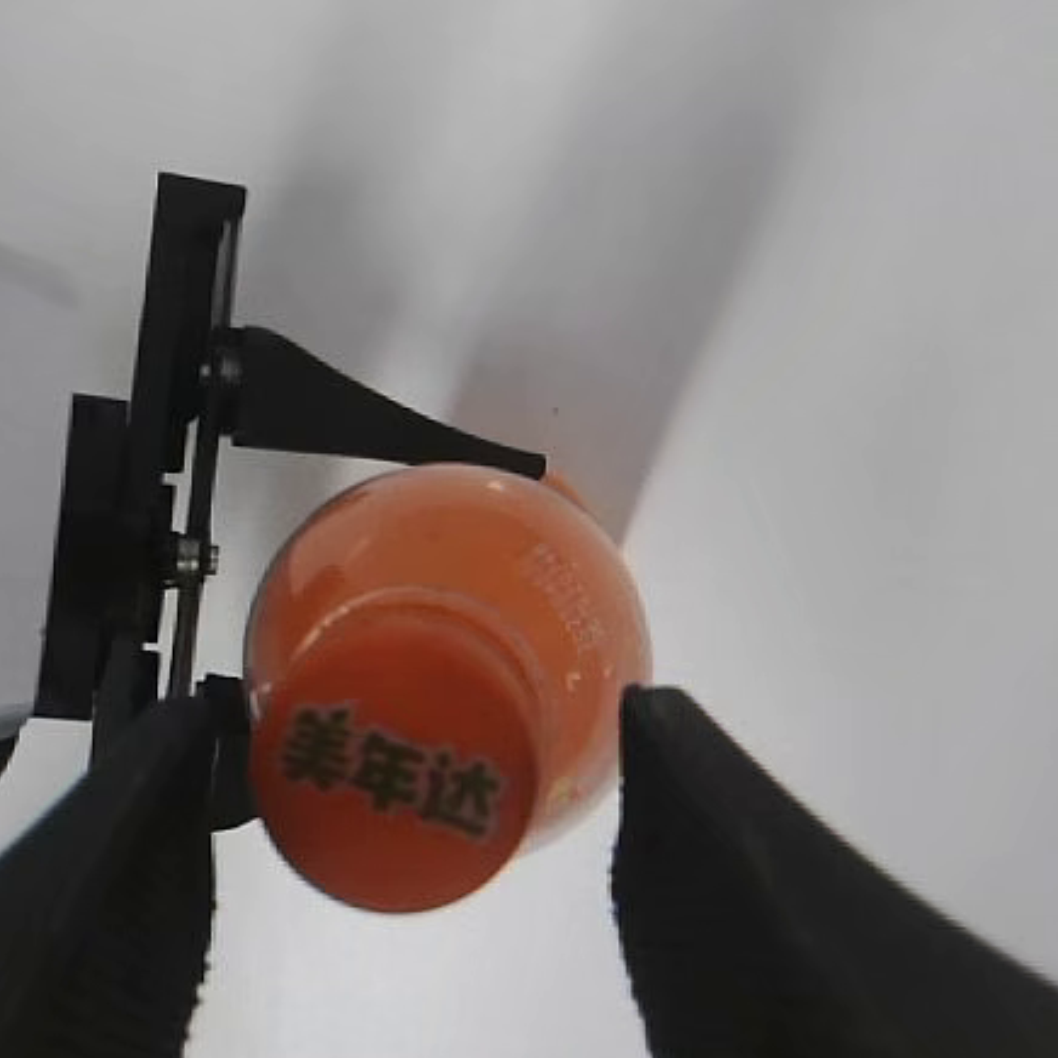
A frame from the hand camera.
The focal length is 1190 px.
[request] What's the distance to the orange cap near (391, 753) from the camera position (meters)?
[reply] 0.117
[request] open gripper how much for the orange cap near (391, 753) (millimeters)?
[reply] 29
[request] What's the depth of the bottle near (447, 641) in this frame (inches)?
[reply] 4.7
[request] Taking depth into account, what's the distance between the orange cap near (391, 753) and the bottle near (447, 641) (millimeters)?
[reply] 12
